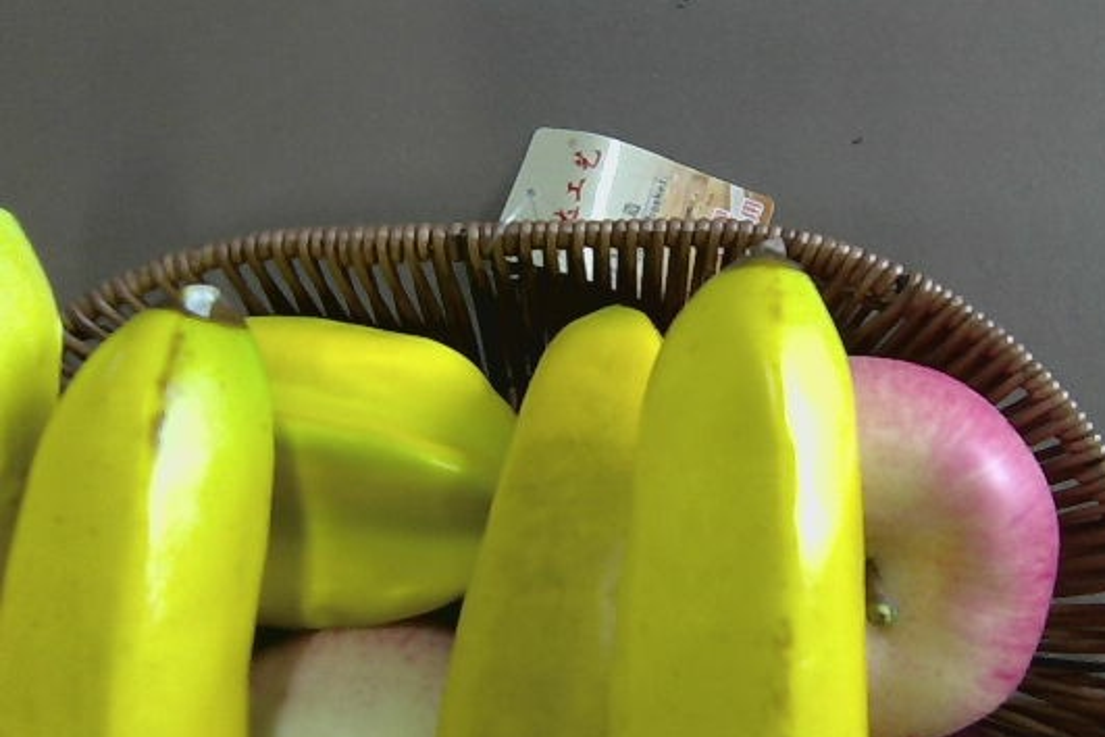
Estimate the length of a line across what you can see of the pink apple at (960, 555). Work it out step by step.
Physical size ~ 6.9 cm
Edges: (951, 379), (969, 724)
Apparent size = sqrt((969 - 951)**2 + (724 - 379)**2) = 345 px
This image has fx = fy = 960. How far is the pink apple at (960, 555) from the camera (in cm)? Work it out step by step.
Depth = focal length * physical size / apparent size = 960 * 6.9 / 345 = 19.2 cm
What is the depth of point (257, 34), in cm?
28.2
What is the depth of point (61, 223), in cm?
27.8
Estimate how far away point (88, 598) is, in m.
0.152
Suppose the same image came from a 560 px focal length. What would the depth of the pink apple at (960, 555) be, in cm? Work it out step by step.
Depth = focal length * physical size / apparent size = 560 * 6.9 / 345 = 11.2 cm
